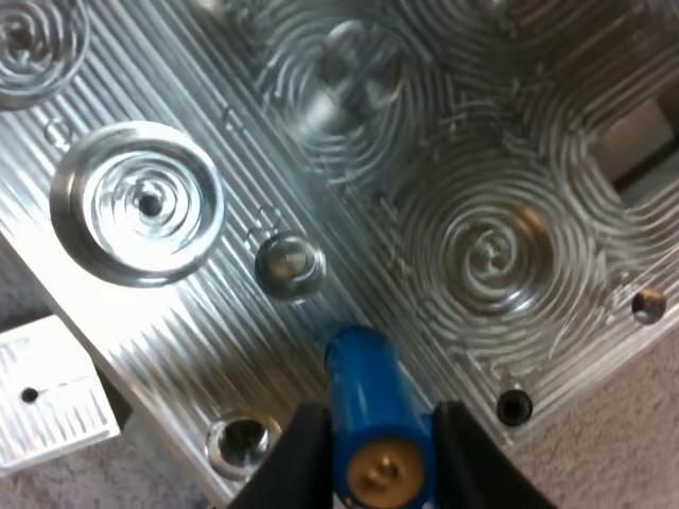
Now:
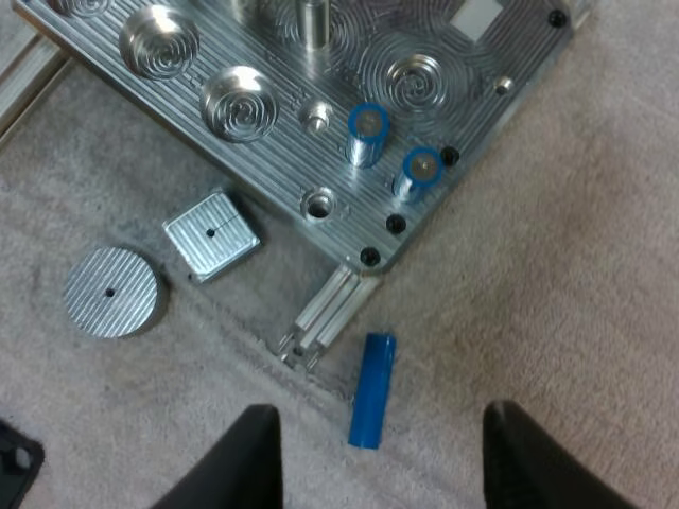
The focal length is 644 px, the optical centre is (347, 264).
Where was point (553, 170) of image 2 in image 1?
[637, 389]
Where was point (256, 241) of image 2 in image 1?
[113, 429]
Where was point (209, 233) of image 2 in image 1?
[25, 396]
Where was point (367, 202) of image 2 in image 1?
hidden
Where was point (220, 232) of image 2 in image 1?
[48, 399]
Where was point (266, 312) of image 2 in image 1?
out of view
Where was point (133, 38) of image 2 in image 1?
out of view
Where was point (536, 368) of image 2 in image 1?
out of view
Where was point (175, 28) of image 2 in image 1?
out of view
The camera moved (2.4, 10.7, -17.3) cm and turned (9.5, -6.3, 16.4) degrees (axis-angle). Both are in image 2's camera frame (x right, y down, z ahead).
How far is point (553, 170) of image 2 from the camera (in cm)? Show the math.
Same point in image 1: (637, 389)
Lens distortion: small
With the camera's turn undone = (637, 389) rotated by (-9.5, 6.3, -16.4) degrees = (782, 406)
Shift in y = 406 - 170 = 236 px
Pixels from centre = 406 - 264 = 142 px
Depth = (focal length * move down - pixels from centre * move ahead) / shift = (644 * 10.7 - 142 * (-17.3)) / 236 = (6890.8 - (-2456.6)) / 236 = 9347.4 / 236 = 39.6 cm
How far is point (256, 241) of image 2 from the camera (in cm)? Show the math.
Same point in image 1: (113, 429)
Lens distortion: small
With the camera's turn undone = (113, 429) rotated by (-9.5, 6.3, -16.4) degrees = (250, 594)
Shift in y = 594 - 241 = 353 px
Pixels from centre = 594 - 264 = 330 px
Depth = (focal length * move down - pixels from centre * move ahead) / shift = (644 * 10.7 - 330 * (-17.3)) / 353 = (6890.8 - (-5709)) / 353 = 12599.8 / 353 = 35.7 cm
